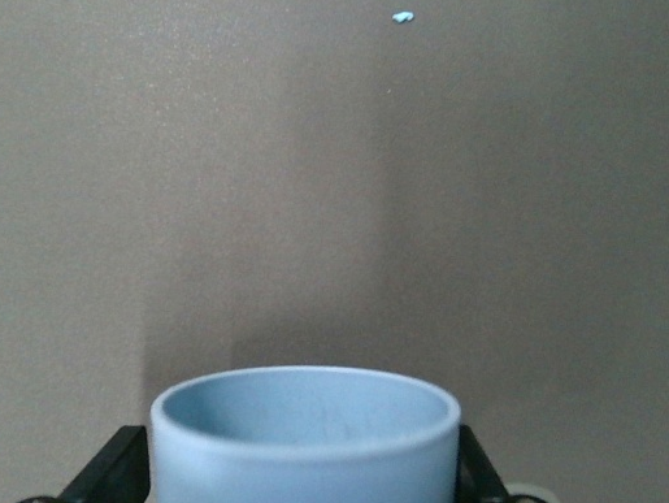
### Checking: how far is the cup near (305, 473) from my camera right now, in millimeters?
Approx. 104 mm.

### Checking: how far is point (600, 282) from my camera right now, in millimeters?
Approx. 174 mm.

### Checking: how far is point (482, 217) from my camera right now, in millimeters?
Approx. 176 mm.

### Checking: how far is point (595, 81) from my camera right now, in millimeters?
Approx. 184 mm.

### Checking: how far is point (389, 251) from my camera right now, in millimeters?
Approx. 174 mm.

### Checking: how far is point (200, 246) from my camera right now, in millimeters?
Approx. 172 mm.

